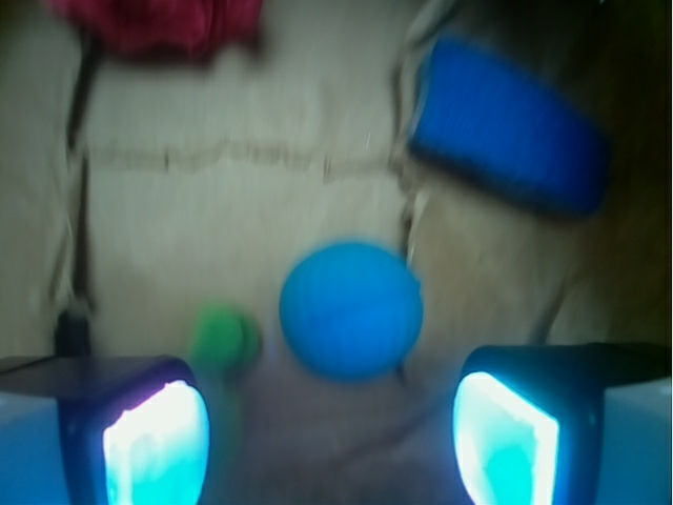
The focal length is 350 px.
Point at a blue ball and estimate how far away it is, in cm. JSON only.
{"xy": [351, 304], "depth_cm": 8.5}
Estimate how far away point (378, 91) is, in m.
0.117
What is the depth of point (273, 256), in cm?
11.5
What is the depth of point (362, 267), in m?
0.089
